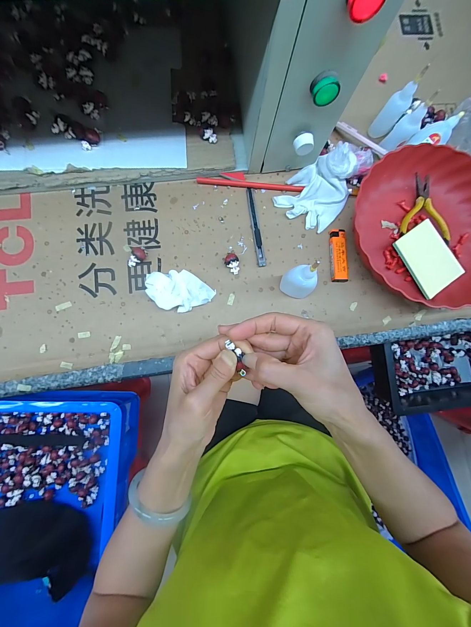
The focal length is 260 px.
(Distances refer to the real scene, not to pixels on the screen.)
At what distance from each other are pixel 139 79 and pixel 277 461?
0.611m

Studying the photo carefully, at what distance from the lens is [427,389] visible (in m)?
0.647

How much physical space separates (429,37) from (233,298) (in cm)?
62.5

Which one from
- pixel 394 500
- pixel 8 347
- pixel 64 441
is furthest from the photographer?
pixel 64 441

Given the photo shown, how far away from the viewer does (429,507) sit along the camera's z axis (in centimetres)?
27.3

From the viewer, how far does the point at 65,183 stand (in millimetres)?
378

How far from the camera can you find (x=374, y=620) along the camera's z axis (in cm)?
17.0

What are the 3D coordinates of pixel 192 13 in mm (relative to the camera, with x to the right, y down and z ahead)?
(-71, -492, 431)

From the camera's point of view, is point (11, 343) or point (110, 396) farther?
point (110, 396)

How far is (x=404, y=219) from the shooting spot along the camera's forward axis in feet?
1.365

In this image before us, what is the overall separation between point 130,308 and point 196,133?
0.283 meters

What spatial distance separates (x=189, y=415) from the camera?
21.2cm

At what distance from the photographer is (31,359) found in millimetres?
359

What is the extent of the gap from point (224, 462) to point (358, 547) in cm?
21.4

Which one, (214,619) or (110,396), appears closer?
(214,619)

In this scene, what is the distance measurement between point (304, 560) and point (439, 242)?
0.447 metres

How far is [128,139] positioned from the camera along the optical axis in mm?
388

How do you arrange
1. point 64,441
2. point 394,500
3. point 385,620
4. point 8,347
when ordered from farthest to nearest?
point 64,441 → point 8,347 → point 394,500 → point 385,620

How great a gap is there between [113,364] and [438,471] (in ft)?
4.159

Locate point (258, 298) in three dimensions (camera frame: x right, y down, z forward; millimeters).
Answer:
(35, -23, 392)

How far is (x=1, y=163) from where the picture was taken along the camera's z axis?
37.2 centimetres

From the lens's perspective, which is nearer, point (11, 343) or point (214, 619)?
point (214, 619)

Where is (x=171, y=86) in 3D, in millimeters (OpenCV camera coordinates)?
(-100, -352, 409)
